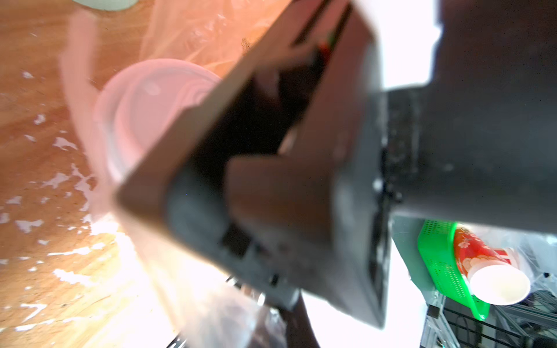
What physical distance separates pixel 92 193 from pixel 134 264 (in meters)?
0.089

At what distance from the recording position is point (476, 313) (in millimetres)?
500

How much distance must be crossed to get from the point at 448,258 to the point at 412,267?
0.090 m

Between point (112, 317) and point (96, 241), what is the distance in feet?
0.259

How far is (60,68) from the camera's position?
0.716 feet

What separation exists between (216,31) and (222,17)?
33mm

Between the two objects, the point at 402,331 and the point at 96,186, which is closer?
the point at 96,186

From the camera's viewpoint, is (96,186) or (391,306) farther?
(391,306)

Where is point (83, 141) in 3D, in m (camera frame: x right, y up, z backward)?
(-0.224, 0.028, -0.220)

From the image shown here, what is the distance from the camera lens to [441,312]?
554 mm

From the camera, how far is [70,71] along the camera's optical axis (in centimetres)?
22.3

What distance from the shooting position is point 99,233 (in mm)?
215

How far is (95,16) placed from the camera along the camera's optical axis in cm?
24.3

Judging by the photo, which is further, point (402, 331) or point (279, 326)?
point (402, 331)

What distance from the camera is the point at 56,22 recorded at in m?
0.222

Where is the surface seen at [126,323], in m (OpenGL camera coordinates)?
(-0.172, -0.161, -0.216)

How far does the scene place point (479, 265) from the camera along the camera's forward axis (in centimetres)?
40.7
